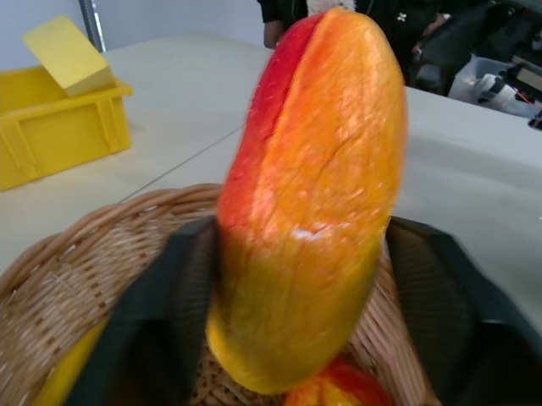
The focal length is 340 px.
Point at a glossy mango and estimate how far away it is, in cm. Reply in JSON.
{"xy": [308, 203], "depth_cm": 7.9}
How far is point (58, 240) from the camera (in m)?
0.177
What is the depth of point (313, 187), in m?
0.080
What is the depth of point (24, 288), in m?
0.166
